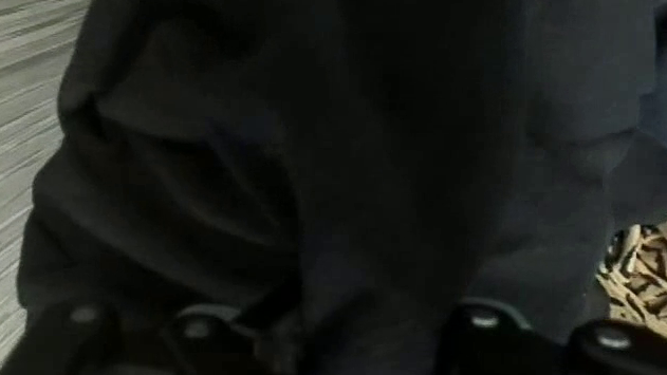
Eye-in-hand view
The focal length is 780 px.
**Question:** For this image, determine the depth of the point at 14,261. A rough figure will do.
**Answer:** Roughly 0.65 metres.

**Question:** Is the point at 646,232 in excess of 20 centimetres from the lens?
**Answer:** Yes.

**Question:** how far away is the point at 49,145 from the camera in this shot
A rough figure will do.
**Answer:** Roughly 0.69 metres.

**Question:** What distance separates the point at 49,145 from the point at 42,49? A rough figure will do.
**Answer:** Roughly 0.09 metres.

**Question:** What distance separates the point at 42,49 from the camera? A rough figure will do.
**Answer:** Roughly 0.65 metres.

